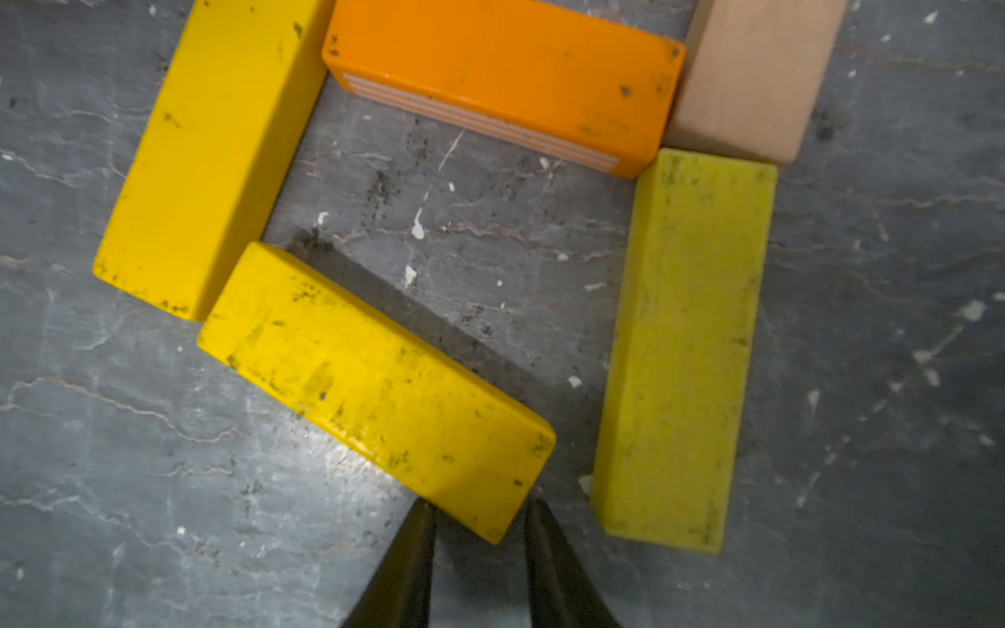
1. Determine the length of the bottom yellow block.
Roughly 0.087 metres at its longest.
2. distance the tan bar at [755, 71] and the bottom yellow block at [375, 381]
Around 0.115 metres.
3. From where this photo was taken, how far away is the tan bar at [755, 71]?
Estimated at 0.085 metres.
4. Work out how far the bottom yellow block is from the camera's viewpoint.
0.084 metres, roughly.
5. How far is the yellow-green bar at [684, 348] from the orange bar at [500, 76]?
roughly 0.077 metres
